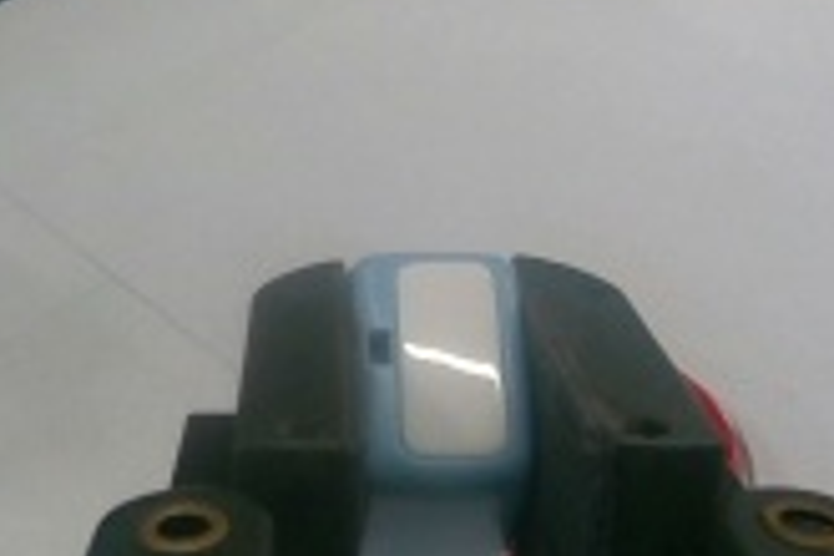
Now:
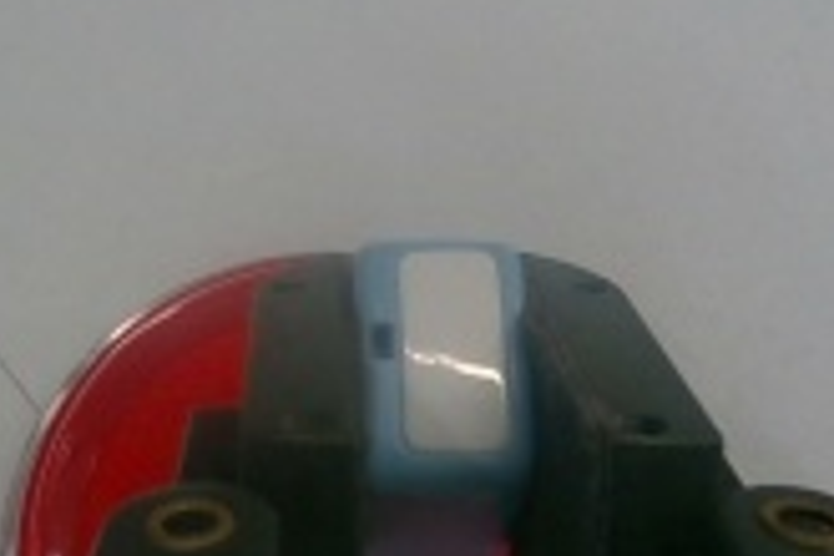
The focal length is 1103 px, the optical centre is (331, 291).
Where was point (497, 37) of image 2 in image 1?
[605, 231]
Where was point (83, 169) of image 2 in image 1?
hidden
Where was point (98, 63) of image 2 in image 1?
hidden
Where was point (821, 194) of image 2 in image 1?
out of view
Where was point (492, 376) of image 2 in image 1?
moved
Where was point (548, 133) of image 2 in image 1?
[647, 277]
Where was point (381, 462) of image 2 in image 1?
on the gripper
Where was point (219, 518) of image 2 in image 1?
on the gripper
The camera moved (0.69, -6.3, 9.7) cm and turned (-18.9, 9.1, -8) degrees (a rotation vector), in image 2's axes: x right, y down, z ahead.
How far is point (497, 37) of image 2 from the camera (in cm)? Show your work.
Match in image 1: (605, 231)
Lens distortion: small
With the camera's turn undone = (605, 231) rotated by (18.9, -9.1, 8) degrees = (468, -118)
Disparity in y = -118 - 37 = -155 px
Pixels from centre = -118 - 291 = -409 px
Depth = (focal length * move down - pixels from centre * move ahead) / disparity = (1103 * (-6.3) - (-409) * 9.7) / (-155) = (-6948.9 - (-3967.3)) / (-155) = -2981.6 / (-155) = 19.2 cm
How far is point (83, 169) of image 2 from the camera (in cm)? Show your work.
Match in image 1: hidden, so can't triangulate
Depth: about 17.8 cm
